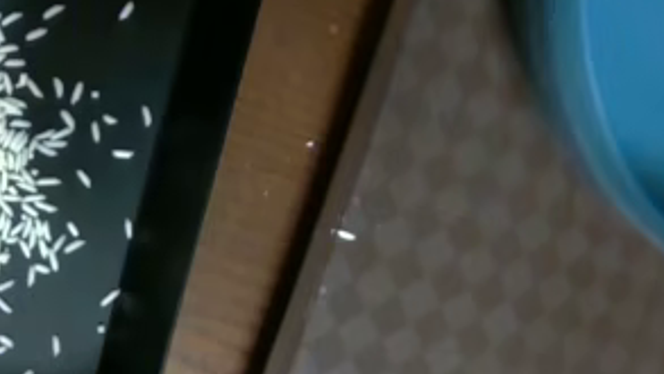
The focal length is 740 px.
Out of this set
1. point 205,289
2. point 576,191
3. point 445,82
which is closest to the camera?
point 205,289

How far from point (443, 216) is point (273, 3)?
3.75 inches

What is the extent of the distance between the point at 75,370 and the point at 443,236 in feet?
0.439

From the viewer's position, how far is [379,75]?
25.4 cm

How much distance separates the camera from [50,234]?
8.48 inches

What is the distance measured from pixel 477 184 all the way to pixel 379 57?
5.8 centimetres

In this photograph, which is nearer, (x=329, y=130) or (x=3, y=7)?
(x=3, y=7)

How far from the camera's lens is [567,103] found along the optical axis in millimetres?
256

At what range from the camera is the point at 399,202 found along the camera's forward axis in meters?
0.263

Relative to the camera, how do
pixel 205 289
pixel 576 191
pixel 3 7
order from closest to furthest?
pixel 3 7 → pixel 205 289 → pixel 576 191

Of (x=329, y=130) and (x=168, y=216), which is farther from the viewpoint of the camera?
(x=329, y=130)

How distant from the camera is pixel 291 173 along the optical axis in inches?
9.78

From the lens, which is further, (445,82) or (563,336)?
(563,336)

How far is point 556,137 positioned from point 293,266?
108 mm

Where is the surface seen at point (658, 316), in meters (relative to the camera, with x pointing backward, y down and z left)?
(-0.314, 0.050, -0.123)

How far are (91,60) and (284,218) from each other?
0.270 ft

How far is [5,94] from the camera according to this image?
20.5cm

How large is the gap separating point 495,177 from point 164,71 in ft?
0.409

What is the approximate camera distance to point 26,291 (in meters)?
0.214

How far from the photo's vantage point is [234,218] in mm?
242

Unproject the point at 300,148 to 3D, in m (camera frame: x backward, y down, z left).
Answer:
(-0.249, -0.013, 0.012)

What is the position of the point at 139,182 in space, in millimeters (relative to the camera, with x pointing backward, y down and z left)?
(-225, -1, 61)

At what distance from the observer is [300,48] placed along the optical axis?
0.244 meters
